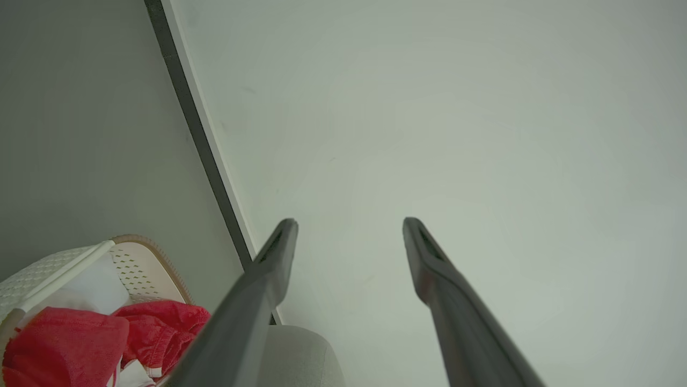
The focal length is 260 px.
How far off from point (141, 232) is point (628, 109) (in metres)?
1.131

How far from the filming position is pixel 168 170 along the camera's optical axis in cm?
62.9

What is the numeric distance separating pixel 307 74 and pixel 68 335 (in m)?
0.618

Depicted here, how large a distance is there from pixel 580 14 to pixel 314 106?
0.604 meters

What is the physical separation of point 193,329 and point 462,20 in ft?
2.669

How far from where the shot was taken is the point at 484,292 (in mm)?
861

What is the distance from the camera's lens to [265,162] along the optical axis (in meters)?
0.732

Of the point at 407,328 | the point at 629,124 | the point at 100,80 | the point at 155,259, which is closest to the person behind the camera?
the point at 155,259

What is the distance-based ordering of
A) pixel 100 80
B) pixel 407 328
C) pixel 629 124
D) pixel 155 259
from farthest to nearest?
pixel 407 328, pixel 629 124, pixel 100 80, pixel 155 259

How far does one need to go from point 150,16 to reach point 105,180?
0.413 metres

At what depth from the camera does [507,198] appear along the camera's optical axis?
71.1 cm

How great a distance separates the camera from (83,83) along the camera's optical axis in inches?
17.58

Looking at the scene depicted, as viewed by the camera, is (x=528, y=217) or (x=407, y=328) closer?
(x=528, y=217)

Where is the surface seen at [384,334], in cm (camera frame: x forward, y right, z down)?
(99.7, 15.2, 49.2)

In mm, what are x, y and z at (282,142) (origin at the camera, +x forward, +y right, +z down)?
(702, -165, -170)

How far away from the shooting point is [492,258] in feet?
2.627

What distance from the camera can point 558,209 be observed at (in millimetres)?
709

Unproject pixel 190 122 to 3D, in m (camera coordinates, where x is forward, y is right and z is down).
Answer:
(0.692, -0.413, -0.222)

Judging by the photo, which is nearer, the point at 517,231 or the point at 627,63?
the point at 627,63

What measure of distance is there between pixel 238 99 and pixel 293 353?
2.155 feet

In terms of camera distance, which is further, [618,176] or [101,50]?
[618,176]

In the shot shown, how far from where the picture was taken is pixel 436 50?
22.64 inches

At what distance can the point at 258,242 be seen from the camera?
857 millimetres
